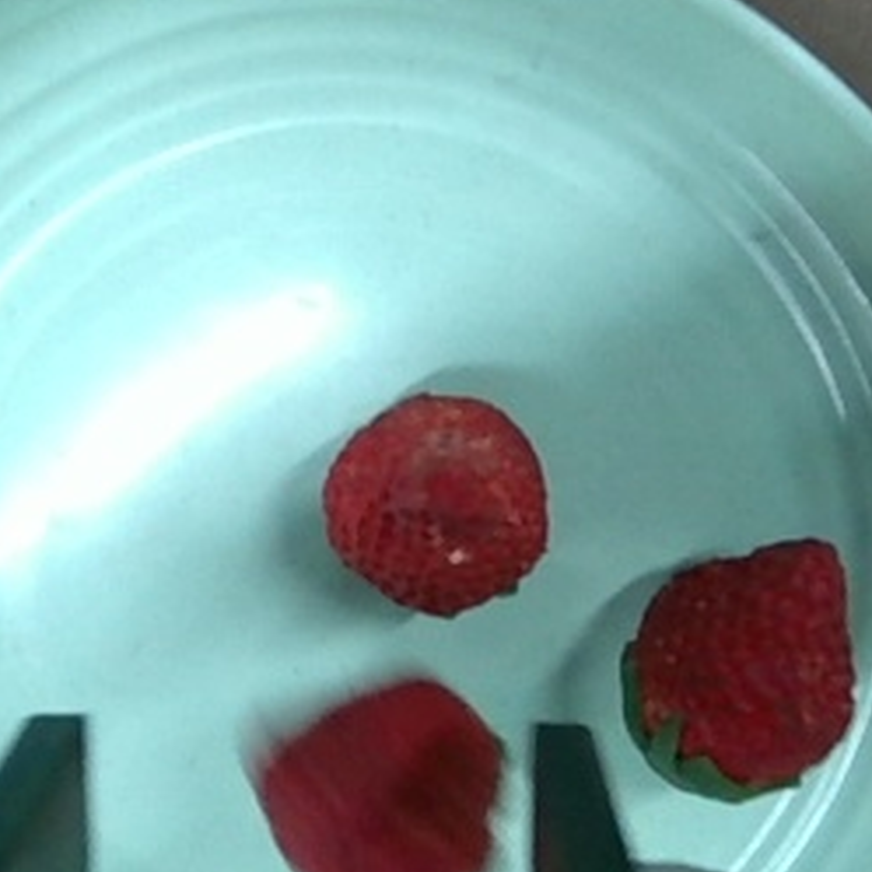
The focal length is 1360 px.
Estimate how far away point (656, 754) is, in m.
0.189
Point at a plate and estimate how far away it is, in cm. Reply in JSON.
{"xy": [246, 162], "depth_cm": 19.9}
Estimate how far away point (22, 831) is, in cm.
13.1
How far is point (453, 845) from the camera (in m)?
0.184
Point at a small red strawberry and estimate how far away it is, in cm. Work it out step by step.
Position in the image: (432, 495)
Edge pixels: (364, 581), (517, 427)
Span in the image = √((517 - 364)² + (581 - 427)²) = 217 px
True span ≈ 2.9 cm
Depth = focal length × true span / span in the image = 1360 × 2.9 / 217 = 18.2 cm
